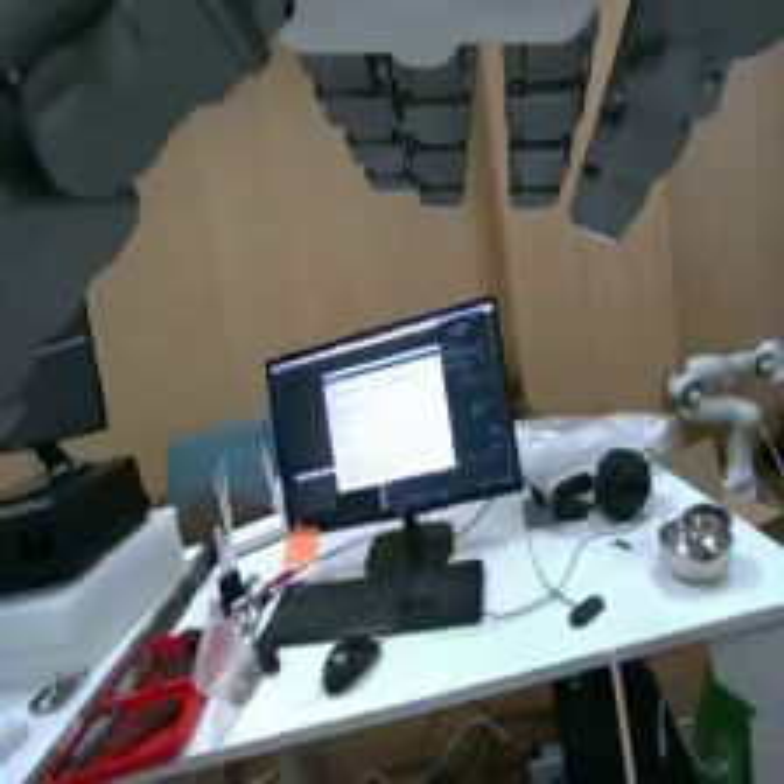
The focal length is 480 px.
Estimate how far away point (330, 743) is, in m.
1.774
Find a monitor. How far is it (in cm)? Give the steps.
Pixel: (393, 421)
Endpoints: (279, 453), (511, 420)
Apparent size = sqrt((511 - 279)^2 + (453 - 420)^2) = 234 px
Physical size ≈ 53.3 cm
Distance from the camera = focal length * physical size / apparent size = 480 * 53.3 / 234 = 109.3 cm
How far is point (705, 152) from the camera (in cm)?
268.2
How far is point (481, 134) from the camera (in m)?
2.657
